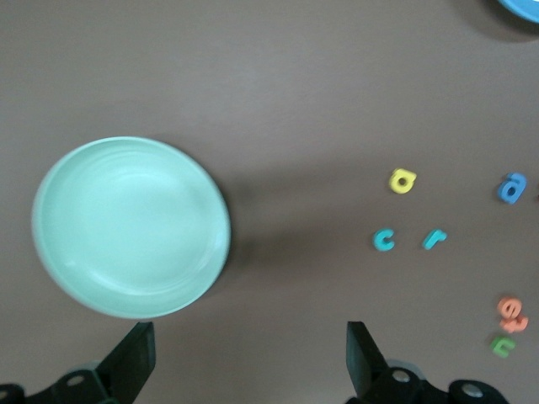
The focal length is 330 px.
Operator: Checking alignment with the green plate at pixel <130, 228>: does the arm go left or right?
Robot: Left
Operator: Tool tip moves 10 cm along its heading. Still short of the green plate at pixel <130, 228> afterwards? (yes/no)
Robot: Yes
